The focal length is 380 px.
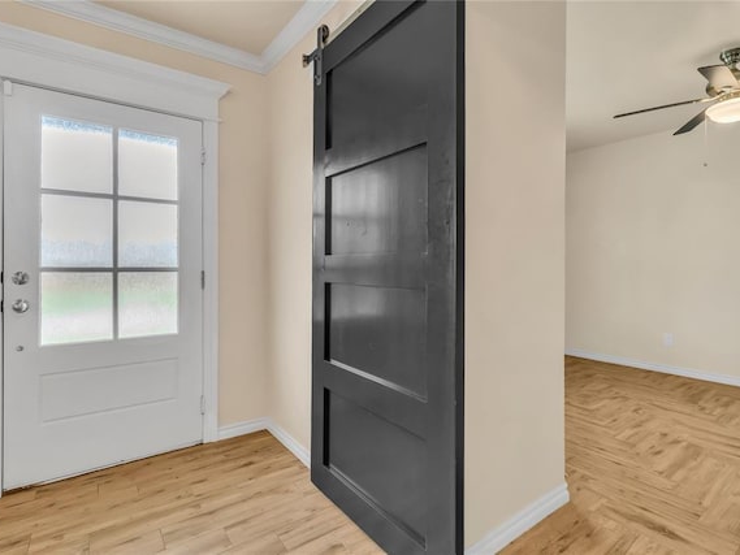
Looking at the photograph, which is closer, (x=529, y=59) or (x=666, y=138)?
(x=529, y=59)

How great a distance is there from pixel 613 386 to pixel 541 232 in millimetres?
2833

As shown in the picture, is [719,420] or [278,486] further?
[719,420]

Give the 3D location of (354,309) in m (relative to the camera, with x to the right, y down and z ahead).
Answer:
(-0.07, 0.15, 1.76)

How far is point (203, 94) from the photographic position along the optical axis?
8.06 ft

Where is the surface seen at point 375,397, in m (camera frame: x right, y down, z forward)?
(0.02, 0.50, 1.60)

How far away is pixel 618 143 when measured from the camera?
445 cm

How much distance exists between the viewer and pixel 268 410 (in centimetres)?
275

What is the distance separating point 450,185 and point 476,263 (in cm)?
31

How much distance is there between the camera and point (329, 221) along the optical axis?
6.29 feet

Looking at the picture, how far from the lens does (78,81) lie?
2.11m

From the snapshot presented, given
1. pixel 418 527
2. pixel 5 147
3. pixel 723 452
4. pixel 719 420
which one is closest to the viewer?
pixel 418 527

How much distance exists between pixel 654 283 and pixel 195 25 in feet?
16.0

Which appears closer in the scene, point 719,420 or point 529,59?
point 529,59

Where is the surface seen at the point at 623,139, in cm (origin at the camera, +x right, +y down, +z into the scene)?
(295, -160, 438)

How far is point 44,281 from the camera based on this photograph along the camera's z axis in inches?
80.3

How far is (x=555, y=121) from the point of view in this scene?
1.73 metres

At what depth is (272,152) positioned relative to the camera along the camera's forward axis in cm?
267

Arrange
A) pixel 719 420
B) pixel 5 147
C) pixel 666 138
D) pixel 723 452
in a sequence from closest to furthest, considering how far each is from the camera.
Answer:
pixel 5 147
pixel 723 452
pixel 719 420
pixel 666 138

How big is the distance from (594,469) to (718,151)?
3.58 m

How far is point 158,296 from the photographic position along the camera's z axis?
235 cm

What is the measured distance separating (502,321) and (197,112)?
7.35 feet

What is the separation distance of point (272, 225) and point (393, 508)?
1.88 m
